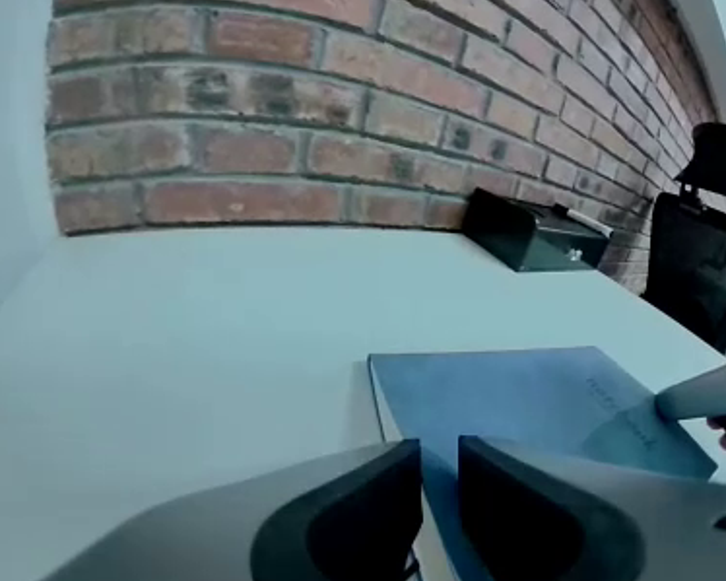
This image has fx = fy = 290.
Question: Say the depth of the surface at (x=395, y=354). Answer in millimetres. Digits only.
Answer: 187

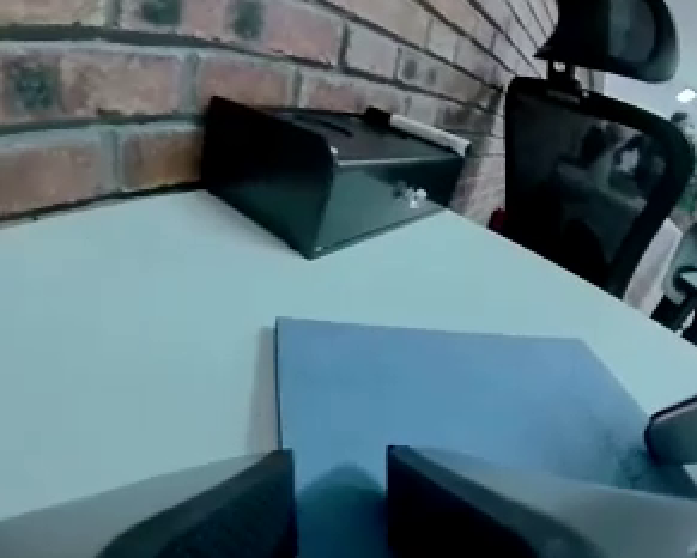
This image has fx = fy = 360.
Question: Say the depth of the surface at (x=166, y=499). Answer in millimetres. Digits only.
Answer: 65

